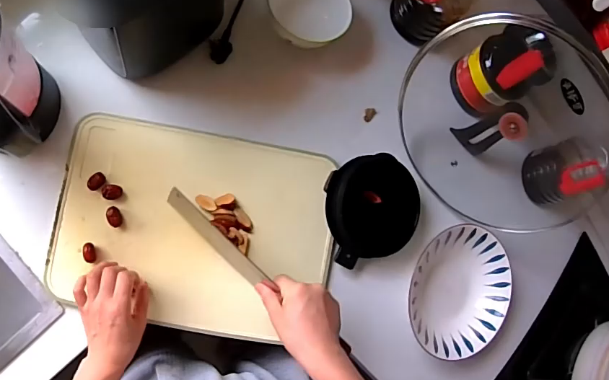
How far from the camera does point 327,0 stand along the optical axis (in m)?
0.626

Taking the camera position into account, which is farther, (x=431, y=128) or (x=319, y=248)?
(x=431, y=128)

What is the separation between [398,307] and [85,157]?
1.723 feet

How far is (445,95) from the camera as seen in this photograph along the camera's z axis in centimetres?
73.6

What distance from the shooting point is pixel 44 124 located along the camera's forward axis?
533 millimetres

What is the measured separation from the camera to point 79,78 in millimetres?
578

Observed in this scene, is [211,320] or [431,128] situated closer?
[211,320]

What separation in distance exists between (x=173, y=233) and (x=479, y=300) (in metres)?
0.491

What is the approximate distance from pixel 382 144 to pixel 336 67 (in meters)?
0.139

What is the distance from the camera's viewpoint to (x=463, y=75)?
0.709 meters

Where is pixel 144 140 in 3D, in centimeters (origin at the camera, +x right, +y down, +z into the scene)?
(-21.9, -6.9, 58.0)

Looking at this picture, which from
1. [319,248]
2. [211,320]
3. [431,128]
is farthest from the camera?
[431,128]

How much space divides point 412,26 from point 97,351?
2.203 ft

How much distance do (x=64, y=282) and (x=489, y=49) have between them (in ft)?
2.371

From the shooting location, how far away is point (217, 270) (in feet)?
1.921

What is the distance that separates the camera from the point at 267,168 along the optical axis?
24.69 inches

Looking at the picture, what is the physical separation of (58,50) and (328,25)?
41.3 centimetres

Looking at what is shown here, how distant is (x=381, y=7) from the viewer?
71.1cm

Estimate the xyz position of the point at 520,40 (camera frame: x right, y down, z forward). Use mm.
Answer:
(332, -204, 575)

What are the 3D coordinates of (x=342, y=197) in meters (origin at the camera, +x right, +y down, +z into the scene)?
(0.052, 0.010, 0.595)

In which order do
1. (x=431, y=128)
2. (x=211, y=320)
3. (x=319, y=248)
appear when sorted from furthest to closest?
(x=431, y=128) > (x=319, y=248) > (x=211, y=320)

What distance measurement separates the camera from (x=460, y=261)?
68.0cm
